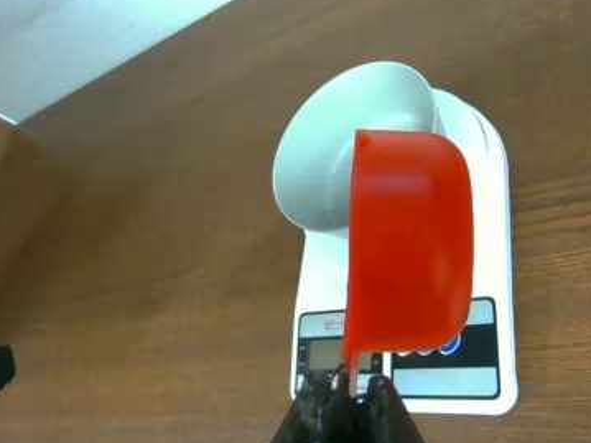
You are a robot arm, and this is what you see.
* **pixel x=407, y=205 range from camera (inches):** 3.7
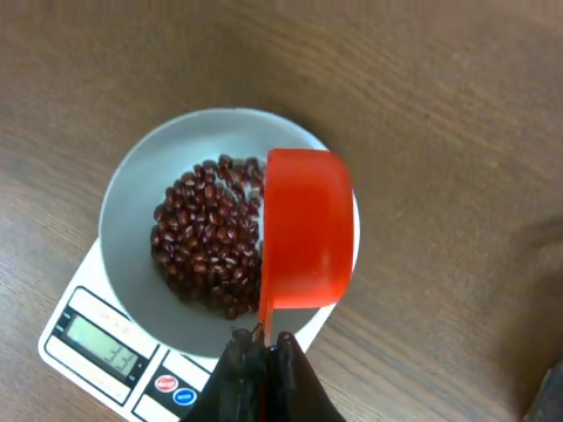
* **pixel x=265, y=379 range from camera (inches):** 3.0
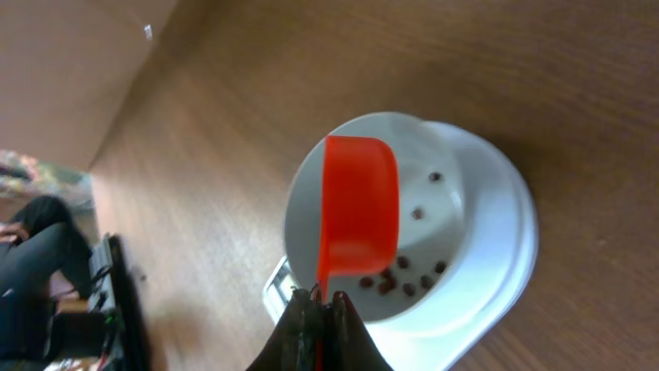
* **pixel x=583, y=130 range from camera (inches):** 8.2
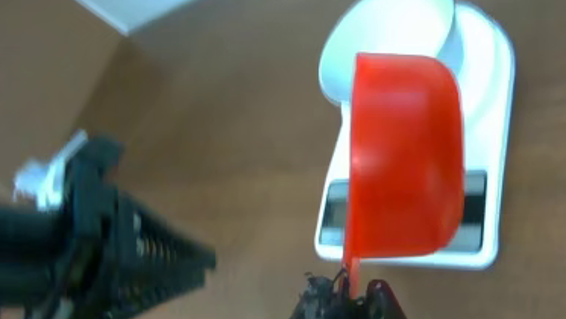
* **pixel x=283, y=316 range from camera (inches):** 16.4
